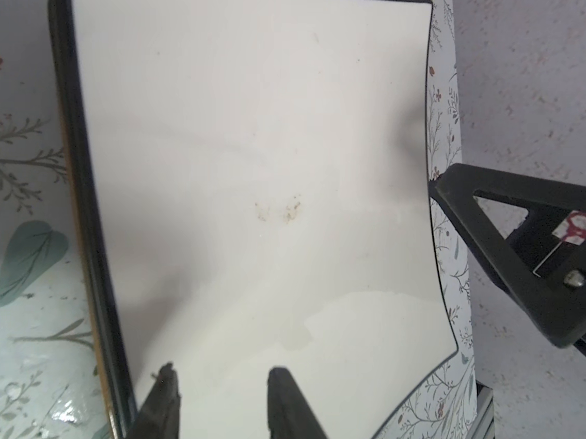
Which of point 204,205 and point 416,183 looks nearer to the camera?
point 204,205

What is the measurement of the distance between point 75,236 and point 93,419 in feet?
0.24

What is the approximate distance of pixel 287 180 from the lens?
0.15m

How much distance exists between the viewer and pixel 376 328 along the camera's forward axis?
0.693 ft

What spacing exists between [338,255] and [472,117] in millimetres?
392

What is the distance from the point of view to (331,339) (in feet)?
0.59

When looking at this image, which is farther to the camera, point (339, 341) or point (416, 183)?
point (416, 183)

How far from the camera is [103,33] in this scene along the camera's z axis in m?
0.08

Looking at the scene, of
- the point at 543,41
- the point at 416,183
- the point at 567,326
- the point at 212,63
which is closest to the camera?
the point at 212,63

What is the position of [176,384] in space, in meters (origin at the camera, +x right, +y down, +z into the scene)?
(-0.029, 0.037, 0.083)

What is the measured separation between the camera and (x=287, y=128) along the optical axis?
0.470 feet

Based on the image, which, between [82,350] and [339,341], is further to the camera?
[339,341]

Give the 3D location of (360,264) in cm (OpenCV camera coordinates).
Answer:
(3.3, 2.2, 19.5)

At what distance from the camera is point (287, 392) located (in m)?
0.08

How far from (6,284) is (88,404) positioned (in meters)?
0.06

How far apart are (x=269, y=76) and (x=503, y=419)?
62.1 centimetres

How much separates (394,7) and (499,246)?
0.407ft

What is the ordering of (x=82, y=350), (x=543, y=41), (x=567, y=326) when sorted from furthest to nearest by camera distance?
(x=543, y=41) > (x=567, y=326) > (x=82, y=350)

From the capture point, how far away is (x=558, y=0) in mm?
407

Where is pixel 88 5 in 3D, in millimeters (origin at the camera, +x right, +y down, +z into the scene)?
(-51, -50, 76)

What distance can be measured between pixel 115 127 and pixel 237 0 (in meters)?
0.06

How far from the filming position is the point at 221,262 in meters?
0.12

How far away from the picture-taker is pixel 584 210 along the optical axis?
6.77 inches
